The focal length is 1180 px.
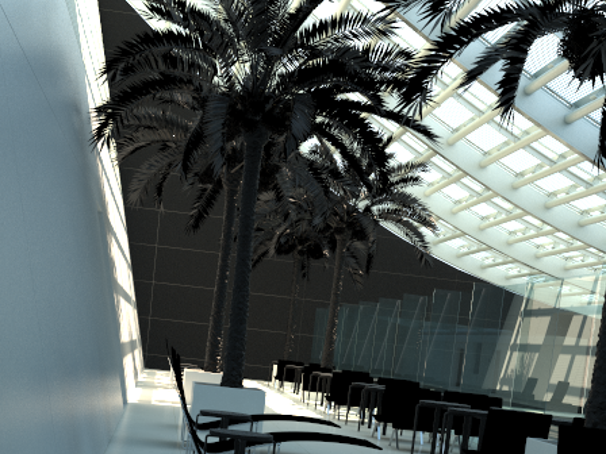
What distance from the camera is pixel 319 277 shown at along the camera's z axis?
41.8 meters

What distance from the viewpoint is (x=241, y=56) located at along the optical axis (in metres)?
17.2

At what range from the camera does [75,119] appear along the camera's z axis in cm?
1539

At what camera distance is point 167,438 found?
14.5 m

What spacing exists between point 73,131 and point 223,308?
333 inches

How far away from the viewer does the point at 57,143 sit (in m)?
11.4

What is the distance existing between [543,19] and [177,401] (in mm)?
13594

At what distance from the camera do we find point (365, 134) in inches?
663

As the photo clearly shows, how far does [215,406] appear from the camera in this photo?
16.1 m

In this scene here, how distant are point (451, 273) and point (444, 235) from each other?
2.36 m

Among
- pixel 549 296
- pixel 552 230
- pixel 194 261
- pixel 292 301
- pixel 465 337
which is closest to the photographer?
pixel 549 296

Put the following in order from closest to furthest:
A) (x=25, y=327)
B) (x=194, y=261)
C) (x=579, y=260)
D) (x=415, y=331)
(x=25, y=327) → (x=415, y=331) → (x=579, y=260) → (x=194, y=261)

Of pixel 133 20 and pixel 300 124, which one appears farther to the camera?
pixel 133 20

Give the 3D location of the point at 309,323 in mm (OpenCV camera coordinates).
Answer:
(218, 3352, 41677)

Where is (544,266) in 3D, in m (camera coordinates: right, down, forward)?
(7.21, 1.22, 36.02)

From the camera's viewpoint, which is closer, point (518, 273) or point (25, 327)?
point (25, 327)

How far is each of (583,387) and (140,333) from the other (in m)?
27.2

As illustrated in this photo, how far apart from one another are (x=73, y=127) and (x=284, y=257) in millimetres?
27161

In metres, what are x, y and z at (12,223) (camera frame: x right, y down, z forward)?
(-1.61, -0.02, 6.68)

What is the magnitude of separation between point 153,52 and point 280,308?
25423mm

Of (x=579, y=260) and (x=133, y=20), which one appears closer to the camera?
(x=579, y=260)

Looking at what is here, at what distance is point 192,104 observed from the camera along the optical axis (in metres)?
22.0

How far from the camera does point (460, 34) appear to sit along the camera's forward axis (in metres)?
12.4
